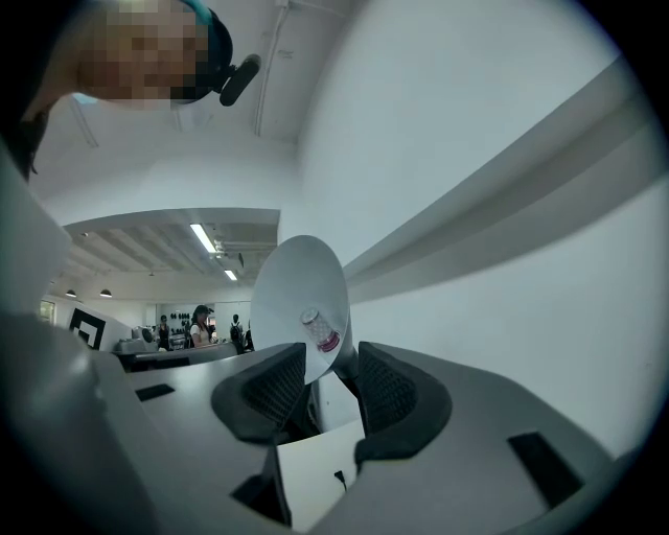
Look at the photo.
> Of point (348,287) and point (241,287), which is a longer way from the camera? Format: JSON
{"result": "point (241,287)"}
> Of the two, point (366,300) and point (401,310), which is closest to the camera? Format: JSON
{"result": "point (401,310)"}
> Depth check: which is nearer the camera, point (211,143) or point (378,315)? Format: JSON
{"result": "point (378,315)"}
> Estimate the distance between the camera and point (212,217). Answer in inches. Format: JSON
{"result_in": 43.2}
